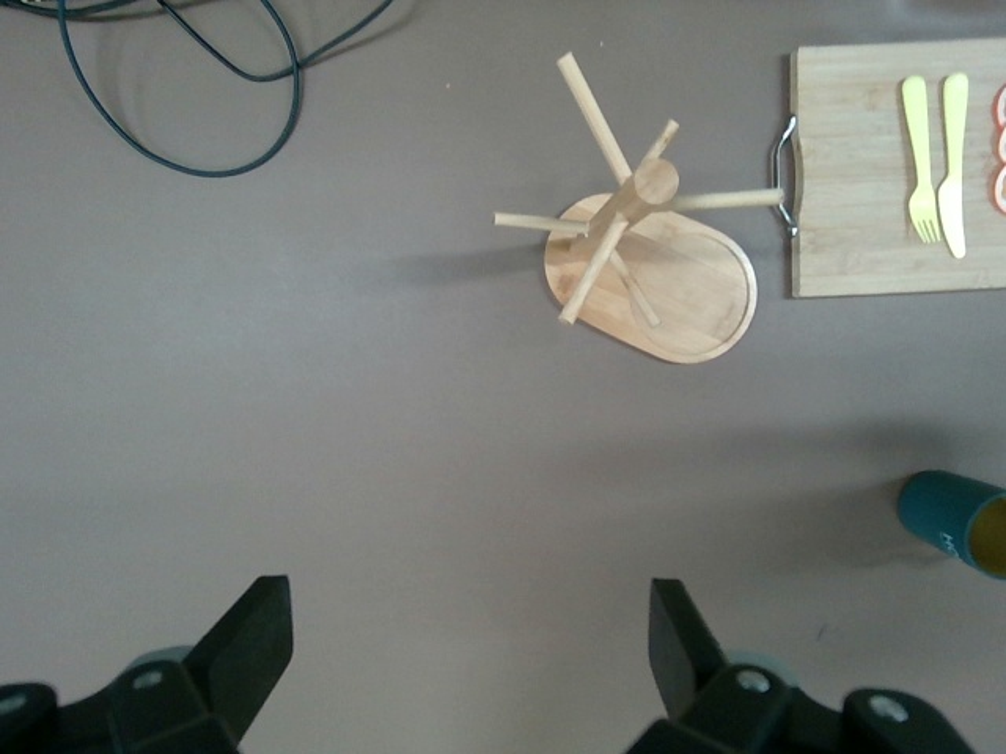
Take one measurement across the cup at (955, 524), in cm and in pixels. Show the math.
Physical span ≈ 7.3 cm
Opposite edges: (946, 552), (971, 479)
Apparent span = √((971 - 946)² + (552 - 479)²) = 77 px
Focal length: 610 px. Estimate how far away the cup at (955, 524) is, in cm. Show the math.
Distance from the camera = focal length · physical span / apparent span = 610 · 7.3 / 77 = 57.8 cm
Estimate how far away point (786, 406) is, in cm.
62.9
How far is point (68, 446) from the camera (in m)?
0.616
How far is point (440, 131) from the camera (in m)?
0.596
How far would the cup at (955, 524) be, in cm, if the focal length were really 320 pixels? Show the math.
Distance from the camera = focal length · physical span / apparent span = 320 · 7.3 / 77 = 30.3 cm
